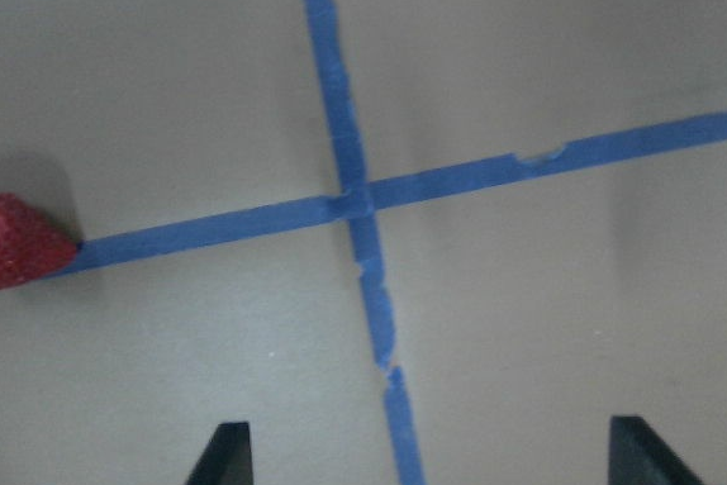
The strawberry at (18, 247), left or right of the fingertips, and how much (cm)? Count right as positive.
-12.2
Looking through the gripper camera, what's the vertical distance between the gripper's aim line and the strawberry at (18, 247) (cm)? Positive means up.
4.8
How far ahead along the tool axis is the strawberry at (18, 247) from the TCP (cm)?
2.1
